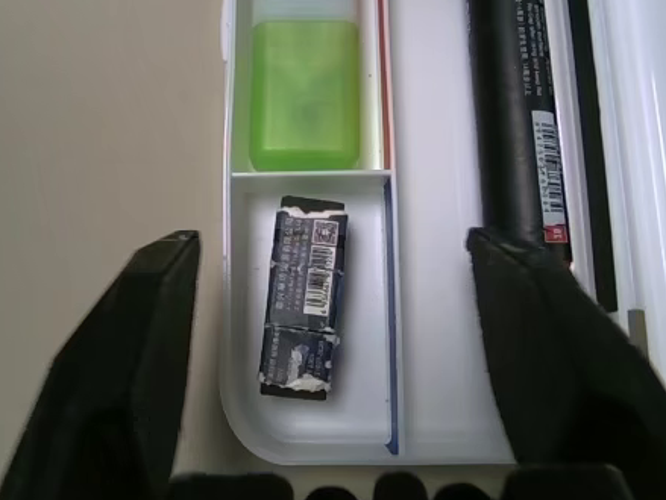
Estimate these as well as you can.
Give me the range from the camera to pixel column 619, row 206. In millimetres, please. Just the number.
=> 137
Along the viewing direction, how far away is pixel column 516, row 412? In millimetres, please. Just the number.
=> 103
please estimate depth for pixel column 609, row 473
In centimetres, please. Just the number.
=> 6.6
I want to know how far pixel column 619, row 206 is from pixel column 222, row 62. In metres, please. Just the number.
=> 0.100
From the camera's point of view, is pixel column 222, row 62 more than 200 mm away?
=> No.
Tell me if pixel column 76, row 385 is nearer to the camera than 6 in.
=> Yes.
